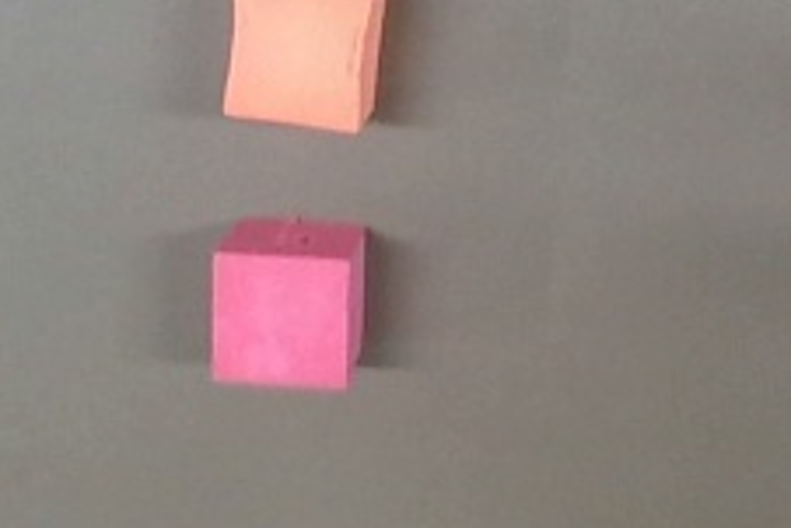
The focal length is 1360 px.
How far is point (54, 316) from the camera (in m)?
0.654
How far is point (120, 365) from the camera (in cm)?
65.6
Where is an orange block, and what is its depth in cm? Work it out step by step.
Position in the image: (309, 19)
Endpoints: (232, 39), (375, 53)
Size in pixels = √((375 − 232)² + (53 − 39)²) = 144 px
True size ≈ 6.1 cm
Depth = focal length × true size ÷ size in pixels = 1360 × 6.1 ÷ 144 = 57.6 cm
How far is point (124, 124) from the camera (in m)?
0.638
